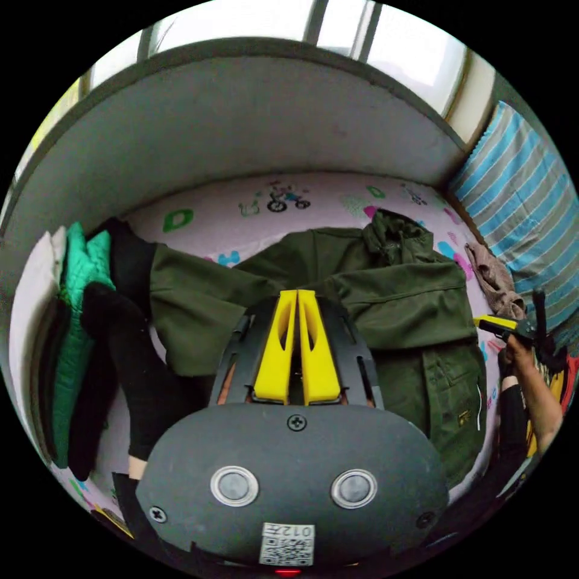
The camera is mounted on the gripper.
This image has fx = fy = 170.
Q1. From the camera, how far is the point at (211, 180)?
[A] 32.9 inches
[B] 56.7 inches
[C] 97.5 inches
[D] 19.1 inches
A1. D

Q2. From the camera, how far is the point at (351, 275)?
[A] 12.6 inches
[B] 6.5 inches
[C] 48.5 inches
[D] 24.8 inches
A2. A

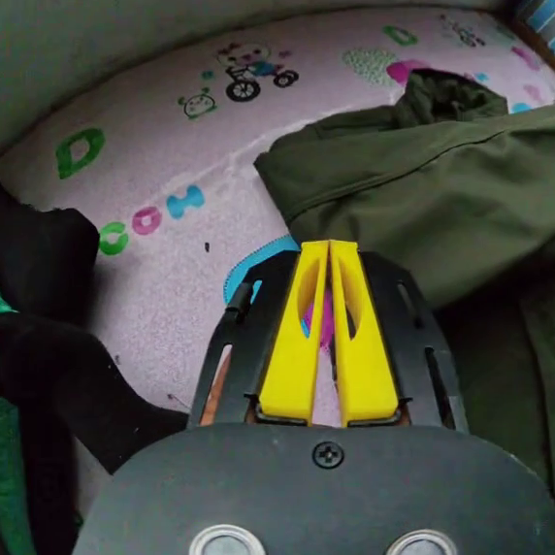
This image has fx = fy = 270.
Q3. From the camera, how far is the point at (229, 233)?
[A] 55.4 inches
[B] 27.5 inches
[C] 13.7 inches
A3. C

Q4. From the camera, how far is the point at (371, 62)?
[A] 16.9 inches
[B] 35.2 inches
A4. A

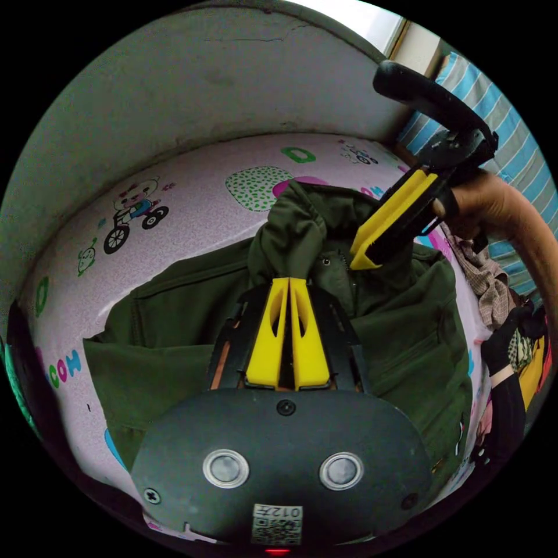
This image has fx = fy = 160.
Q5. From the camera, how far is the point at (308, 175)?
[A] 25.1 inches
[B] 12.6 inches
[C] 6.4 inches
A5. B

Q6. From the camera, how far is the point at (304, 362)?
[A] 3.9 inches
[B] 2.7 inches
A6. B

